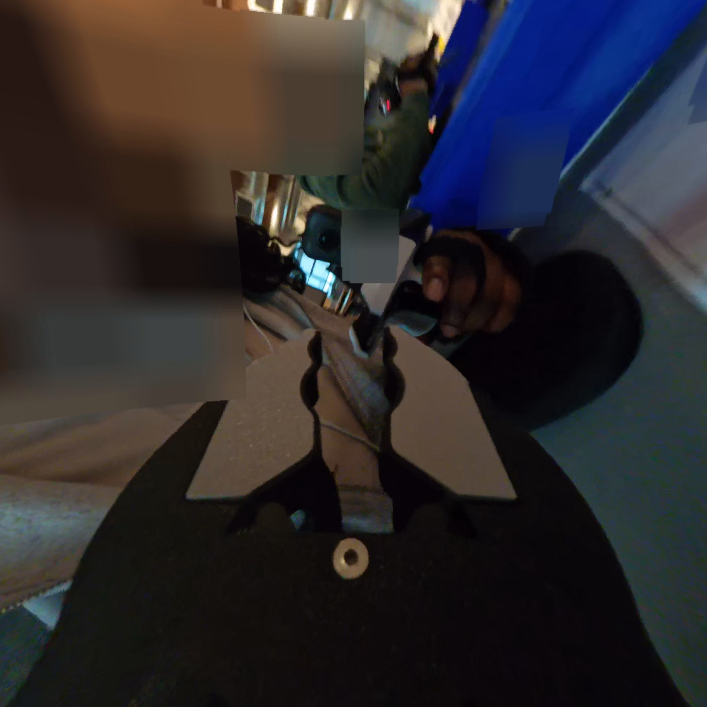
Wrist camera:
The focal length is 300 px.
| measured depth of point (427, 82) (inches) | 26.1 |
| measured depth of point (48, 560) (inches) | 5.7 |
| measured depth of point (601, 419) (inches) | 6.3 |
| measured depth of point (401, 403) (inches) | 3.3 |
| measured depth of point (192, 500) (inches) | 2.4 |
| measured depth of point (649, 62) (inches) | 8.5 |
